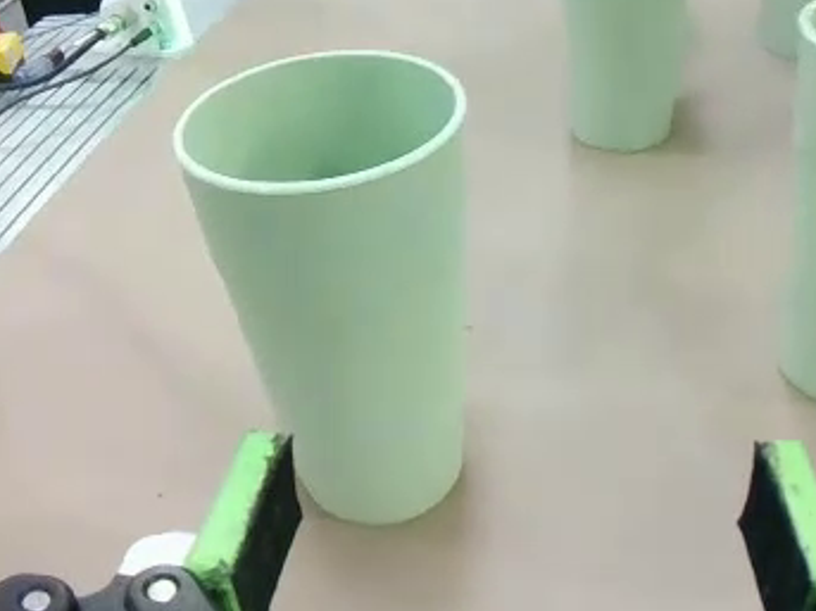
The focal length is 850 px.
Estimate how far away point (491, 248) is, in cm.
46.0
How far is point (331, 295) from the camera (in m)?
0.239
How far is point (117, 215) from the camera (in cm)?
51.1
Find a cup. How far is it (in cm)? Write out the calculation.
Location: (379, 388)
Edge pixels: (227, 287), (462, 287)
Apparent size = 462 - 227 = 235 px
Real size: about 7.3 cm
Distance from the camera = focal length * real size / apparent size = 850 * 7.3 / 235 = 26.4 cm
